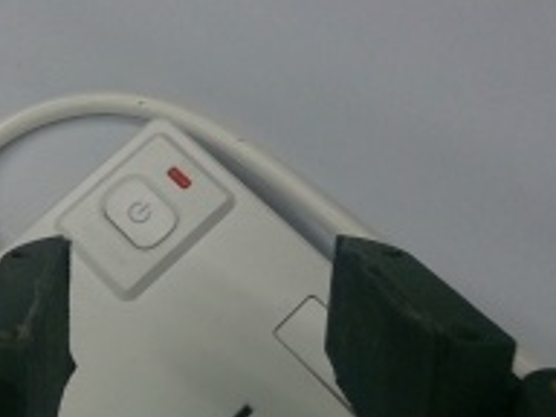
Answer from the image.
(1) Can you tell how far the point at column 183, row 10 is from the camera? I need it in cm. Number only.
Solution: 20.9
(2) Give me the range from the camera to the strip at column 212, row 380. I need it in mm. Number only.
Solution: 142
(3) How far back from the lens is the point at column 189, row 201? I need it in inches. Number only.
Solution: 6.1
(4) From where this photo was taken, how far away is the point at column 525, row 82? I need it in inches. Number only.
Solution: 8.2
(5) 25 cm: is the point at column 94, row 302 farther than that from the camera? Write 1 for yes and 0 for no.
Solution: 0
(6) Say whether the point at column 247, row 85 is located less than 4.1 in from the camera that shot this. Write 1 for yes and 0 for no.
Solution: 0
